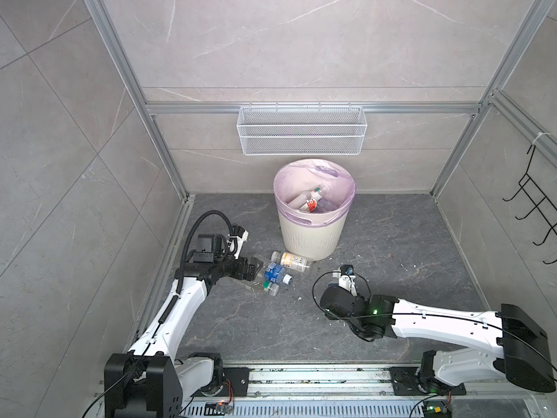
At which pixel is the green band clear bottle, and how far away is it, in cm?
(273, 289), 88.6 cm
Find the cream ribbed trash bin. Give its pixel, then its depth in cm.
(322, 243), 90.0 cm
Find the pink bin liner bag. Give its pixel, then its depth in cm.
(307, 191), 97.9 cm
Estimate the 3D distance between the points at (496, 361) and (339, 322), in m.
0.448
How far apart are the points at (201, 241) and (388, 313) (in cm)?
45.8
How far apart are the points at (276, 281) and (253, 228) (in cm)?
28.3
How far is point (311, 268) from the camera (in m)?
0.970
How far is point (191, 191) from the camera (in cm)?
125.8
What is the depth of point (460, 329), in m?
0.463
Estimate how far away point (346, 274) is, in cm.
71.6
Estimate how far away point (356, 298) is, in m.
0.604
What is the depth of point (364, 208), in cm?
117.4
